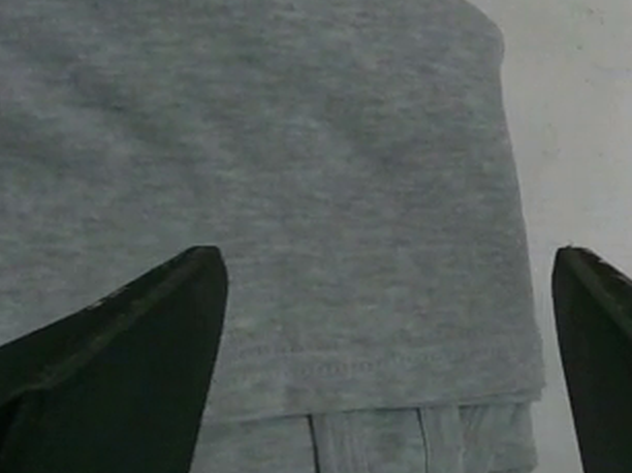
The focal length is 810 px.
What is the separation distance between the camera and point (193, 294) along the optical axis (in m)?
0.134

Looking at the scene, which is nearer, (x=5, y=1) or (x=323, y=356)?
(x=5, y=1)

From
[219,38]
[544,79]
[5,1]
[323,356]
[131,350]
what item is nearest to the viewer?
[131,350]

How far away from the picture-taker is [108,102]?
22.6cm

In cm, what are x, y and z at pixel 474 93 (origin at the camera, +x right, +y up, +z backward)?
(5.3, 4.7, -26.1)

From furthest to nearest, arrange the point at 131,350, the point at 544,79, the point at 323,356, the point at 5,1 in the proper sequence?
the point at 544,79 > the point at 323,356 > the point at 5,1 > the point at 131,350

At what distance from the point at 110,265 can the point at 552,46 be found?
0.679 ft

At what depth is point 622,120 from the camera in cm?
34.9

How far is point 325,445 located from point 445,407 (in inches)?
1.64

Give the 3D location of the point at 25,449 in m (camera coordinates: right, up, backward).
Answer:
(-0.027, -0.020, -0.081)

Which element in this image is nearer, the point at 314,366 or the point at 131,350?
the point at 131,350

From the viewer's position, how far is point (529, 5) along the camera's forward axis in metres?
0.331

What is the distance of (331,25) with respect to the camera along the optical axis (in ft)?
0.771

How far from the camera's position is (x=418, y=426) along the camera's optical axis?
0.842ft

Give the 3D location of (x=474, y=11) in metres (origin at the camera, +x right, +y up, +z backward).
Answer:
(0.054, 0.076, -0.264)

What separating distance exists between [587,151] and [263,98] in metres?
0.164

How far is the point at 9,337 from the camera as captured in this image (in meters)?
0.220

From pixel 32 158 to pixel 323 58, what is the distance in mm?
85

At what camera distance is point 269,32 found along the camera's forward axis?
0.230 m

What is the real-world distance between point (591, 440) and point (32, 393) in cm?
7.8

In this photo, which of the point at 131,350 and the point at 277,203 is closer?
the point at 131,350

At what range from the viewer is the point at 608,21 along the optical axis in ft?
1.154

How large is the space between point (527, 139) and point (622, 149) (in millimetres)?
57
